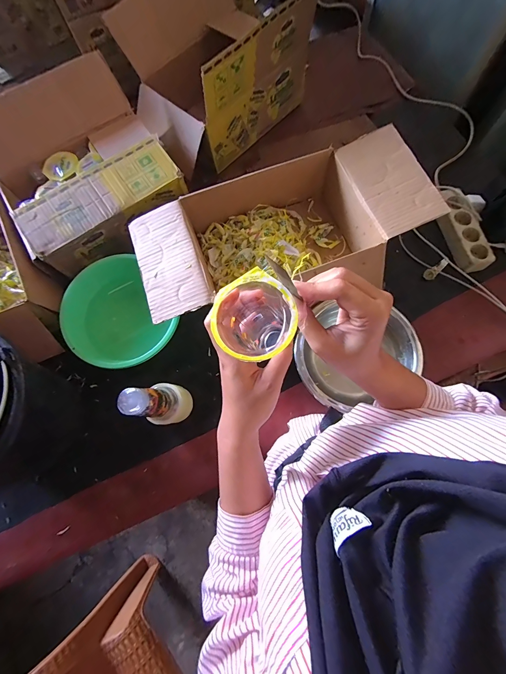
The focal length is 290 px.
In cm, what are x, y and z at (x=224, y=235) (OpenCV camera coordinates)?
(-6.5, -22.8, 64.7)

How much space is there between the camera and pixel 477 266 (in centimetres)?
60.8

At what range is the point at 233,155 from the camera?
739mm

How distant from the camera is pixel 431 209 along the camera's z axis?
0.51 meters

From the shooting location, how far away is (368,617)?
148 mm

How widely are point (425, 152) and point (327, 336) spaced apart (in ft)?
2.91

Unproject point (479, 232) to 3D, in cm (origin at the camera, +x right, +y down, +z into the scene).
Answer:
(49.0, -22.5, 62.6)

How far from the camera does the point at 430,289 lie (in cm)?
64.2

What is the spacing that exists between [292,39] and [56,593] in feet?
6.25

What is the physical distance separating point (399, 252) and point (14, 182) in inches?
34.02

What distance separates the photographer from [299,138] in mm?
768

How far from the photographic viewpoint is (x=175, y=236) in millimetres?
559

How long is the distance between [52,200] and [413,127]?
3.133 ft

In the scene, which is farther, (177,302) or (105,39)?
(105,39)

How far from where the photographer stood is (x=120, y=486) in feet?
1.80

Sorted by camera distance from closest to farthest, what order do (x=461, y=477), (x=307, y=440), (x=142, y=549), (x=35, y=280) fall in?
(x=461, y=477) → (x=307, y=440) → (x=35, y=280) → (x=142, y=549)

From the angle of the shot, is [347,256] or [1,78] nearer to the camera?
[347,256]

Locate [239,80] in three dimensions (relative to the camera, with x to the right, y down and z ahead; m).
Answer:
(-0.027, -0.533, 0.602)

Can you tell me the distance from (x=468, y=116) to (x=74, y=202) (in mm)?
966

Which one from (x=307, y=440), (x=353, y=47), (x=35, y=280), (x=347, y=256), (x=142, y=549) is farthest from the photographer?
(x=142, y=549)

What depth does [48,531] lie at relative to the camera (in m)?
0.53

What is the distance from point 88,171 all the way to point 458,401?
75.3 centimetres

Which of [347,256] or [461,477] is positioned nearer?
[461,477]
